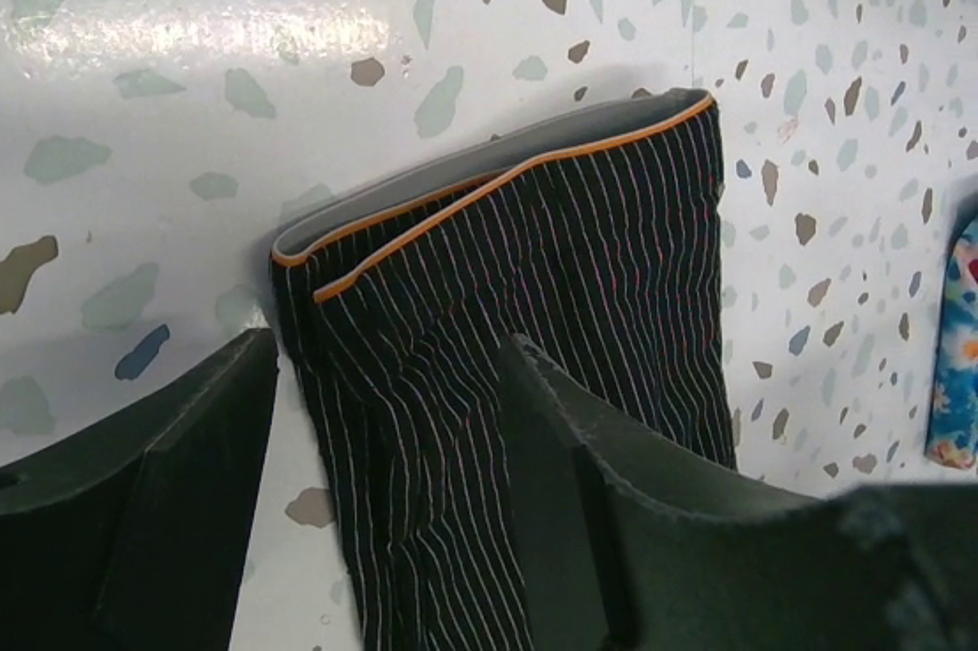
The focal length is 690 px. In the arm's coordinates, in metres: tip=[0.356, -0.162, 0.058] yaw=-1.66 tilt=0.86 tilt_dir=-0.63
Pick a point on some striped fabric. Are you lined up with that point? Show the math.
Striped fabric: at (583, 249)
Where the gripper would land, going straight down: (337, 320)
Error right in the picture ≈ 0.084 m
Error up in the picture ≈ 0.012 m
Picture right, in the arm's axes = (cos(yaw), sin(yaw)) = (cos(-1.66), sin(-1.66)) = (-0.089, -0.996)
Picture up, in the arm's axes = (-sin(yaw), cos(yaw)) = (0.996, -0.089)
Move = error right × picture right + error up × picture up = 0.084 × (-0.089, -0.996) + 0.012 × (0.996, -0.089) = (0.004, -0.085) m
New position = tip + move = (0.356, -0.162) + (0.004, -0.085) = (0.360, -0.247) m
Length of the move = √(0.004² + (-0.085)²) = 0.085 m
Lined up (within 0.02 m)? 0.085 ≥ 0.02, so no
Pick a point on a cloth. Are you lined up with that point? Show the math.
Cloth: at (952, 431)
Where the gripper would land, going straight down: (337, 320)
Error right in the picture ≈ 0.428 m
Error up in the picture ≈ -0.133 m
Picture right, in the arm's axes = (cos(yaw), sin(yaw)) = (cos(-1.66), sin(-1.66)) = (-0.089, -0.996)
Picture up, in the arm's axes = (-sin(yaw), cos(yaw)) = (0.996, -0.089)
Move = error right × picture right + error up × picture up = 0.428 × (-0.089, -0.996) + (-0.133) × (0.996, -0.089) = (-0.171, -0.414) m
New position = tip + move = (0.356, -0.162) + (-0.171, -0.414) = (0.185, -0.576) m
Length of the move = √((-0.171)² + (-0.414)²) = 0.448 m
Lined up (within 0.02 m)? 0.448 ≥ 0.02, so no
